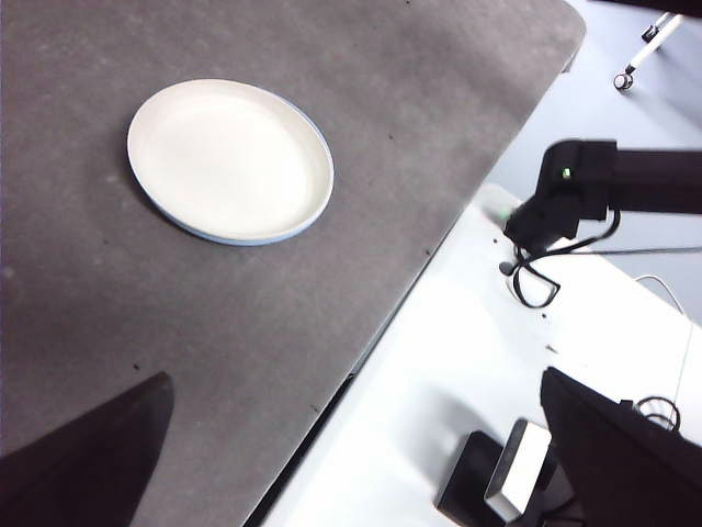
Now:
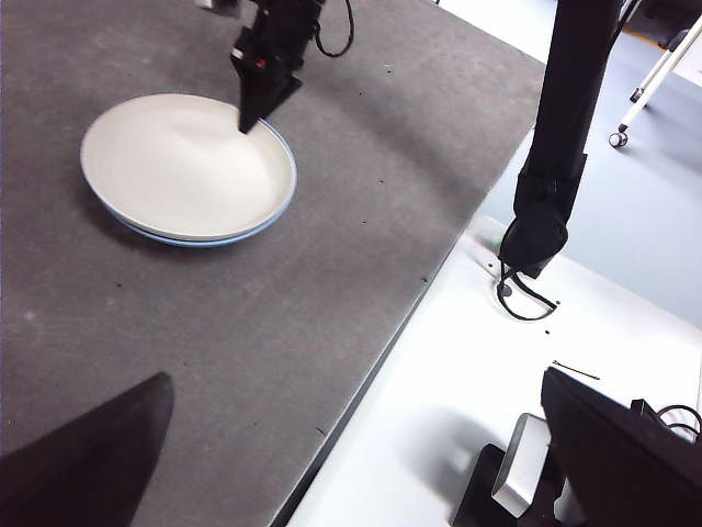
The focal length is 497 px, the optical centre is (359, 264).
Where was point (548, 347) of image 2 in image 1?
[544, 332]
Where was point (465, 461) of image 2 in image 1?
[453, 444]
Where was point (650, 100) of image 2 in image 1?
[664, 42]
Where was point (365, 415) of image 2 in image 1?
[359, 394]
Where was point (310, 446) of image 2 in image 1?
[303, 423]
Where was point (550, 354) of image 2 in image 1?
[543, 339]
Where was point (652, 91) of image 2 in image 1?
[667, 33]
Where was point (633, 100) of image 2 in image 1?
[646, 39]
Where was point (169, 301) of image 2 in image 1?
[161, 263]
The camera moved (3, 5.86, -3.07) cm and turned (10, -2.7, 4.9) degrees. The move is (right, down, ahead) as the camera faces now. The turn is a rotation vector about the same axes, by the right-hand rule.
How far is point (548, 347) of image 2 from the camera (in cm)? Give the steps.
Match in image 1: (544, 332)
Lens distortion: small
Without the rotation = (544, 332) rotated by (-10, 2.7, -4.9) degrees = (588, 407)
Shift in y = 407 - 347 = 60 px
Pixels from centre = 407 - 264 = 143 px
Depth = (focal length * move down - pixels from centre * move ahead) / shift = (497 * 5.86 - 143 * (-3.07)) / 60 = (2912.42 - (-439.01)) / 60 = 3351.43 / 60 = 55.9 cm
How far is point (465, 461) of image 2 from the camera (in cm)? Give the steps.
Match in image 1: (453, 444)
Lens distortion: small
Without the rotation = (453, 444) rotated by (-10, 2.7, -4.9) degrees = (507, 542)
Shift in y = 542 - 461 = 81 px
Pixels from centre = 542 - 264 = 278 px
Depth = (focal length * move down - pixels from centre * move ahead) / shift = (497 * 5.86 - 278 * (-3.07)) / 81 = (2912.42 - (-853.46)) / 81 = 3765.88 / 81 = 46.5 cm
